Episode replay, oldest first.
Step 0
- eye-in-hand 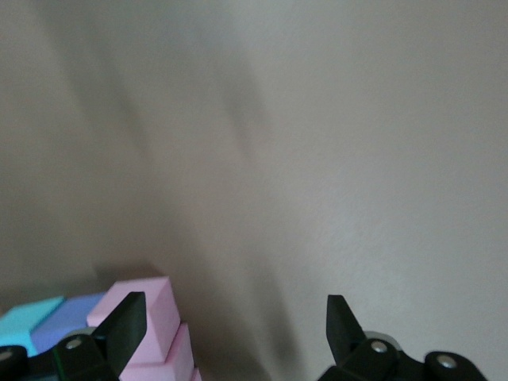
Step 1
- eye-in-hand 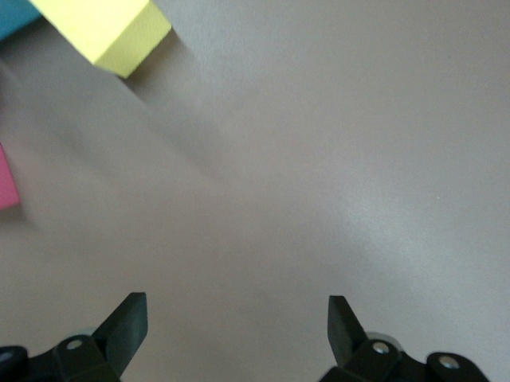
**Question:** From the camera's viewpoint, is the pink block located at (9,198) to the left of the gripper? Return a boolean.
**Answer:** true

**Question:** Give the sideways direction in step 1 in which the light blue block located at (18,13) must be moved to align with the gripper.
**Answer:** right

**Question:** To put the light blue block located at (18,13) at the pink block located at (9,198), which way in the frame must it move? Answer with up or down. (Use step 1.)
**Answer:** down

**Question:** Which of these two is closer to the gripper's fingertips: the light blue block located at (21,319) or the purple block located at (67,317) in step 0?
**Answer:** the purple block

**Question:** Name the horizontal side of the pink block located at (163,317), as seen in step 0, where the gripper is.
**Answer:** right

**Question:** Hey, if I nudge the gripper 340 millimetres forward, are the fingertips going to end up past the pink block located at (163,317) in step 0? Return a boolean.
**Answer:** true

